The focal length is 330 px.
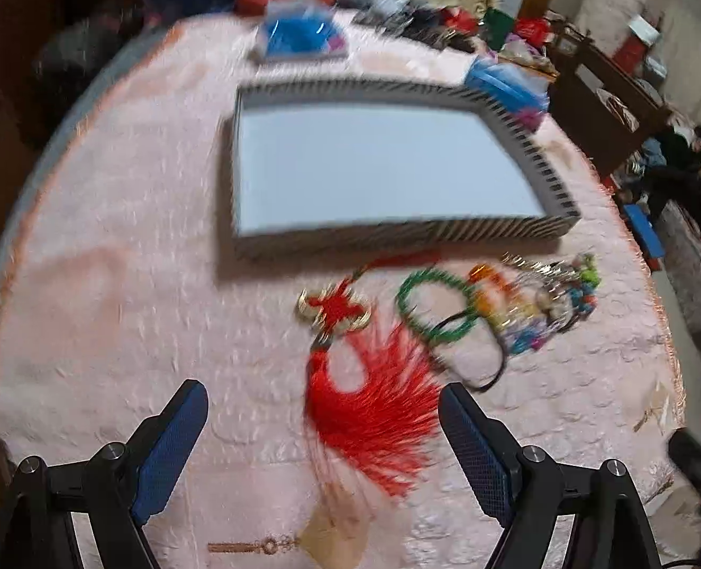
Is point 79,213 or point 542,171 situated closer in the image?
point 79,213

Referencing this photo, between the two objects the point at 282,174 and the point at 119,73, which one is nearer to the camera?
the point at 282,174

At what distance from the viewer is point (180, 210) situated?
10.04 inches

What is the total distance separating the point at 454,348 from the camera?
0.227 meters

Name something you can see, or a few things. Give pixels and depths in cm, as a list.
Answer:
- red tasselled knot ornament [359,376]: 21.0 cm
- striped shallow cardboard tray [401,236]: 24.6 cm

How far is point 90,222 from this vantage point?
0.782 feet

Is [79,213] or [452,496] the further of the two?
[79,213]

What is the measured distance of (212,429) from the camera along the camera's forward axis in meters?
0.179

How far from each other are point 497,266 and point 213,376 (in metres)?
0.245

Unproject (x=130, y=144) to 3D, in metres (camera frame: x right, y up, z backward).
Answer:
(-0.253, 0.172, -0.294)

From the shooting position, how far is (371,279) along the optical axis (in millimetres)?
245

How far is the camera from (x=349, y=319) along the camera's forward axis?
22.7 cm

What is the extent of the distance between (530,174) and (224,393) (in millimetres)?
387

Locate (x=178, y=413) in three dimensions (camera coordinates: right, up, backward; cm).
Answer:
(-5.3, -4.0, -8.6)

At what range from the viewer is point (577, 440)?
202 millimetres

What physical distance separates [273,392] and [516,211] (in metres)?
0.288

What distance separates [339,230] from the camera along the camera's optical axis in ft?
0.731

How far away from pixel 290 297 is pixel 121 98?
0.437 m
